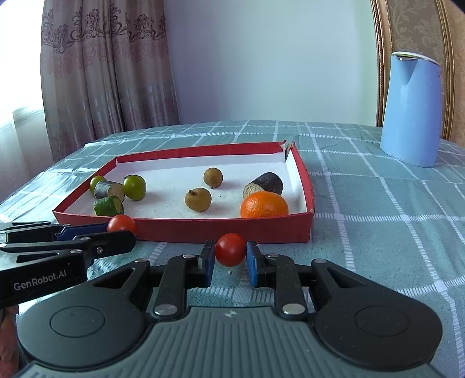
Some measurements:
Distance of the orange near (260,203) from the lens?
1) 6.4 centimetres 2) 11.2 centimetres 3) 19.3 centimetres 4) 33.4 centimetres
3) 19.3 centimetres

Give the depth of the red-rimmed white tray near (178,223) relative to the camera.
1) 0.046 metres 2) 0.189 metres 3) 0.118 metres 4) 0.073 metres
2) 0.189 metres

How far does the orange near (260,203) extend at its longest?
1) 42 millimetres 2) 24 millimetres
1) 42 millimetres

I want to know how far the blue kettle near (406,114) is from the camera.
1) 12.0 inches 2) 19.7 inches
1) 12.0 inches

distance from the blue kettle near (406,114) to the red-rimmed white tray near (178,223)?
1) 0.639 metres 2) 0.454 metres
2) 0.454 metres

